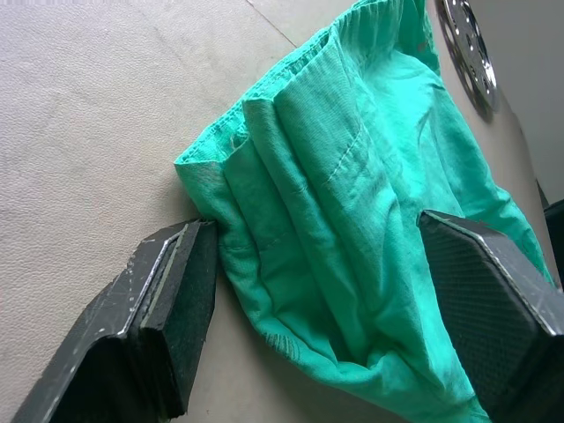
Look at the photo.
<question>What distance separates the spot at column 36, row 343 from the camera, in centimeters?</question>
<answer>about 6.9 cm</answer>
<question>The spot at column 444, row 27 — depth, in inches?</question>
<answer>about 16.8 in</answer>
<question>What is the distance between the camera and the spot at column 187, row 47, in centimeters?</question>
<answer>about 11.4 cm</answer>
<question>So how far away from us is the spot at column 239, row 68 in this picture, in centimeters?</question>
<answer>about 12.9 cm</answer>
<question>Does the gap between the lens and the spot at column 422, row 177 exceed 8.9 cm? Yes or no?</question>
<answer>yes</answer>
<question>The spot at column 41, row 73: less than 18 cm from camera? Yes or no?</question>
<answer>yes</answer>
